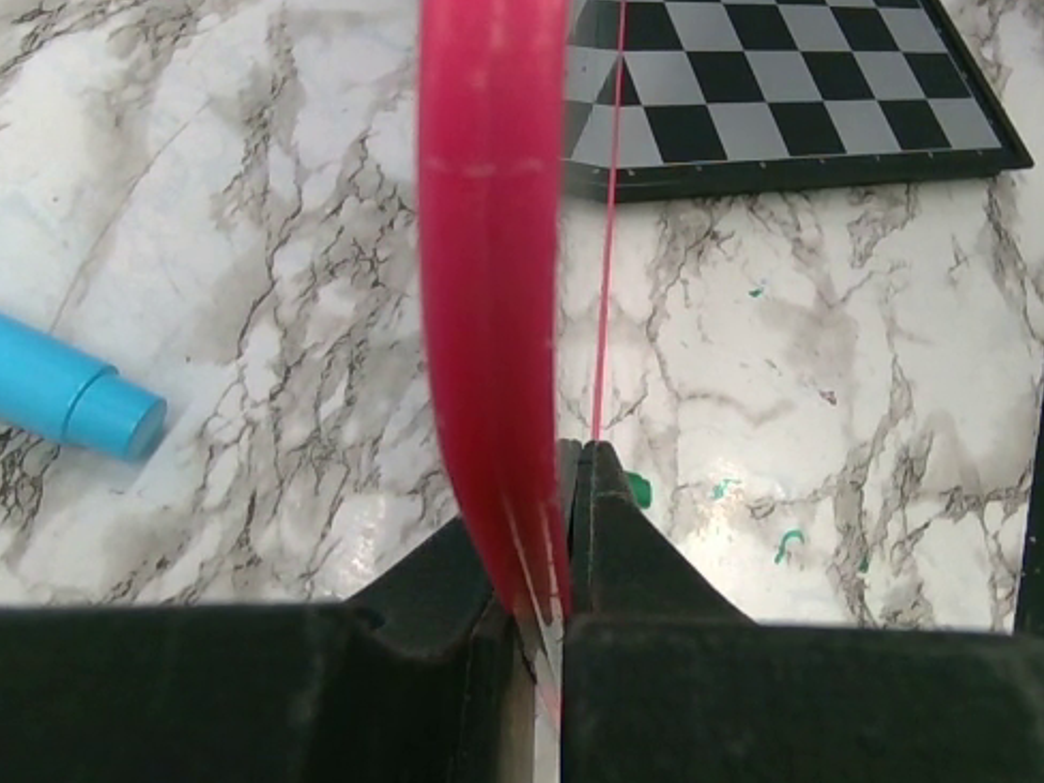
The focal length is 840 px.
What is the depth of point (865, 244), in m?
0.438
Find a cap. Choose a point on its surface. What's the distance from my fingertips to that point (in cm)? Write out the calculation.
Where the fingertips would meet: pixel (560, 464), depth ≈ 14.9 cm
Cap: pixel (116, 418), depth ≈ 27.7 cm
Ahead = object depth - fingertip depth = 27.7 - 14.9 = 12.8 cm
Right of the fingertips ≈ -15.3 cm
Down from the fingertips ≈ 0.1 cm
Total distance = √(ahead² + right² + down²) = √(12.8² + (-15.3)² + 0.1²) = 19.9 cm
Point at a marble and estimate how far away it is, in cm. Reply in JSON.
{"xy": [159, 28], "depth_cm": 38.1}
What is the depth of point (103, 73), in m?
0.363
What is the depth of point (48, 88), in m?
0.353
